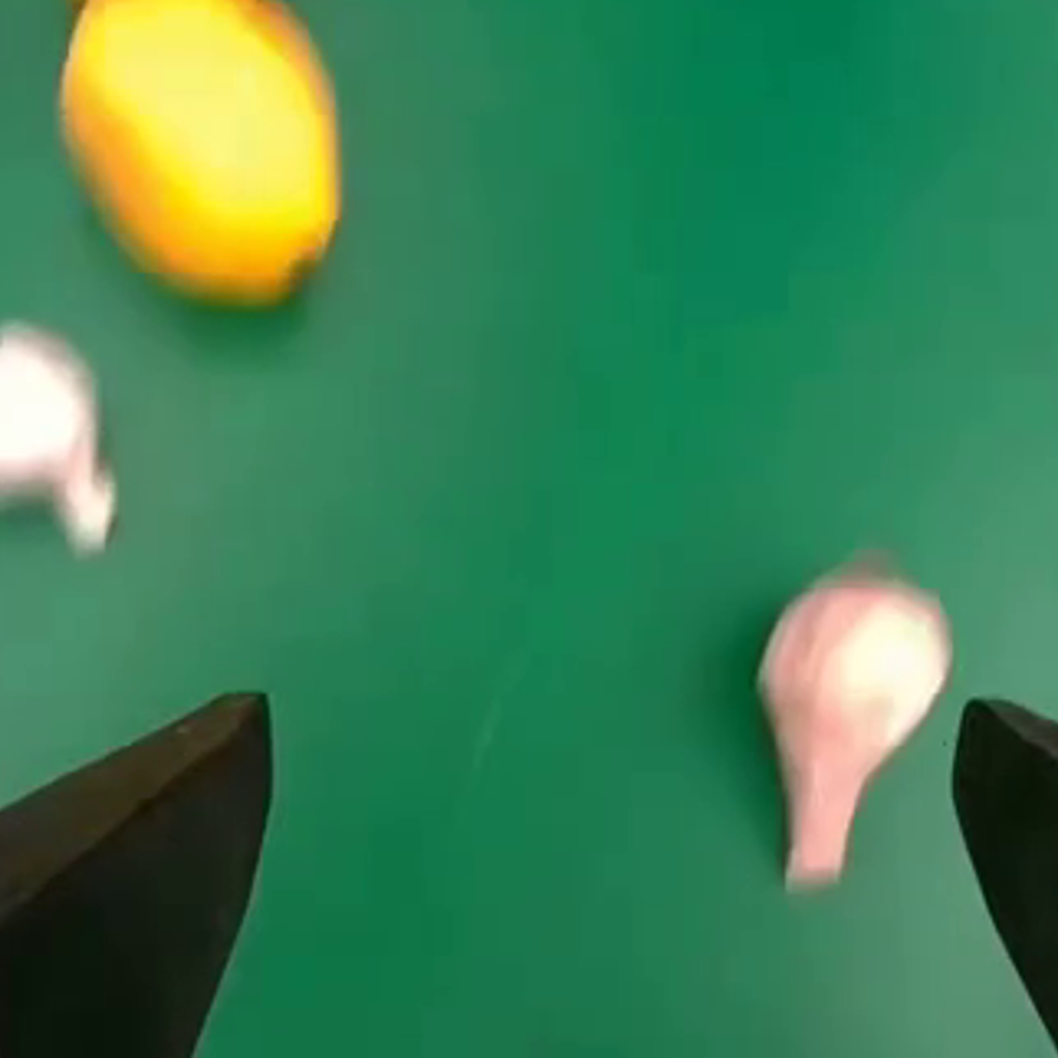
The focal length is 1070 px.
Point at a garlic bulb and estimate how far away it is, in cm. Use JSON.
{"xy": [842, 678], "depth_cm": 23.5}
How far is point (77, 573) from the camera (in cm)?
22.7
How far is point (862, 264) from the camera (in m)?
0.317
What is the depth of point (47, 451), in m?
0.203
